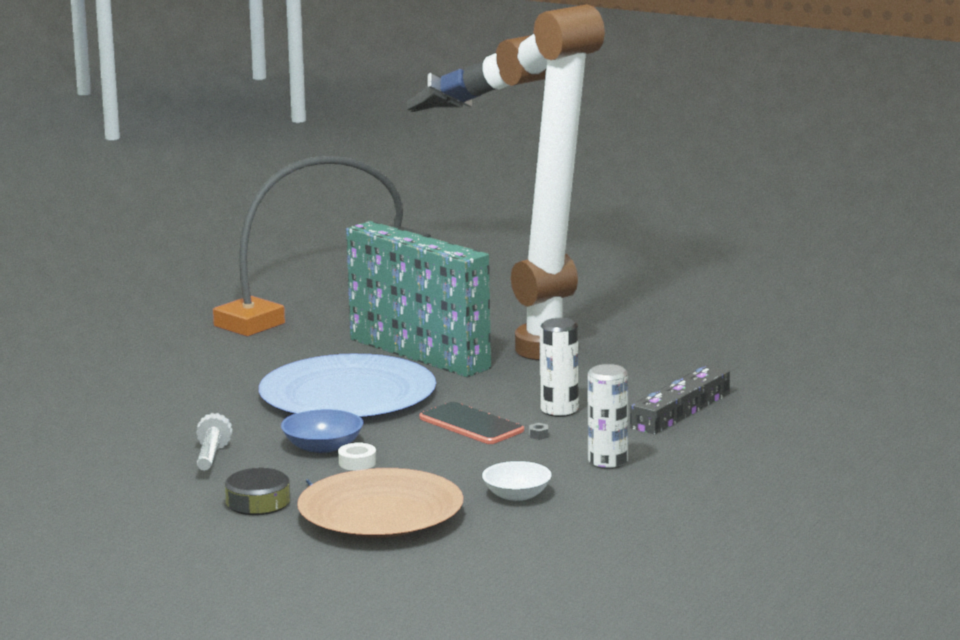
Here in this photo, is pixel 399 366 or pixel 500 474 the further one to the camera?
pixel 399 366

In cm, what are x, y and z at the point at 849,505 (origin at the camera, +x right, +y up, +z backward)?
(48.0, -24.1, -334.3)

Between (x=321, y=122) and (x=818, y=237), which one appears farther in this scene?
(x=321, y=122)

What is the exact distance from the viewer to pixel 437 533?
3284 millimetres

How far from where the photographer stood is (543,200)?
3791mm

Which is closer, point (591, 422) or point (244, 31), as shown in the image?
point (591, 422)

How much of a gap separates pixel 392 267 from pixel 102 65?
1411 millimetres

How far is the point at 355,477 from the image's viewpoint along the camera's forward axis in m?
3.412

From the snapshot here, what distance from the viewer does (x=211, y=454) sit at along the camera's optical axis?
11.397 ft

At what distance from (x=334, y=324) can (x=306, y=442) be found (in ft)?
1.829

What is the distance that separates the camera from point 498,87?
155.91 inches

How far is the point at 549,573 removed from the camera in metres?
3.164

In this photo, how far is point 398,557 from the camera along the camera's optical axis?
10.554ft

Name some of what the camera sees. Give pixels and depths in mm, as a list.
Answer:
- bowl [322,429]: 3603 mm
- nut [538,431]: 3572 mm

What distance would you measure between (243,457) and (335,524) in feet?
0.928

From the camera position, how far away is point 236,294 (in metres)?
4.196

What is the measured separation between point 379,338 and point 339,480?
1.837 feet

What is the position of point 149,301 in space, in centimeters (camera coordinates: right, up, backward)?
(-53.6, 3.0, -417.1)
